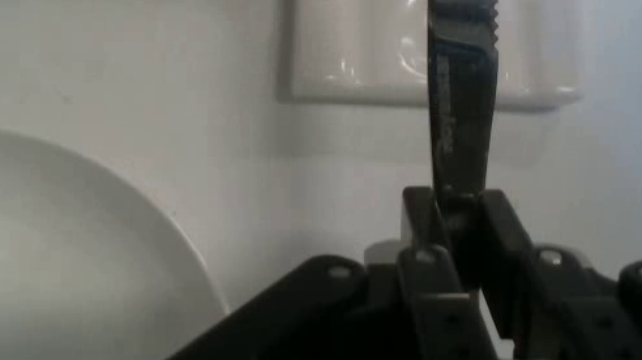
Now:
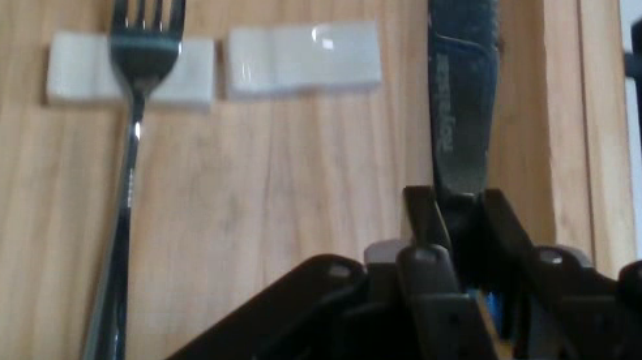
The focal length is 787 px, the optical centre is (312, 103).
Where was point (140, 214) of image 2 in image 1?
out of view
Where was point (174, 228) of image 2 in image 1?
out of view
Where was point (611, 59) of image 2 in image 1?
out of view
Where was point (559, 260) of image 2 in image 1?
on the gripper
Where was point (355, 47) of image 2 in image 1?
out of view
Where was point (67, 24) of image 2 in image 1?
out of view
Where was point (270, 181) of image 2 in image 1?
out of view
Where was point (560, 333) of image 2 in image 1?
on the gripper
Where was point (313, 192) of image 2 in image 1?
out of view
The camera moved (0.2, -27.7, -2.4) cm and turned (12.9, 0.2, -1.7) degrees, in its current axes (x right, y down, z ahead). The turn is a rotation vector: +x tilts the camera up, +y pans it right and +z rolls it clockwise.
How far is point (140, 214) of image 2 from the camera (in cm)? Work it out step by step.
Same point in image 1: out of view, so can't triangulate
Depth by eye: about 36.1 cm
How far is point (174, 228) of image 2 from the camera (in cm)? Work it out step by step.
Same point in image 1: out of view, so can't triangulate
Depth by eye: about 36.2 cm
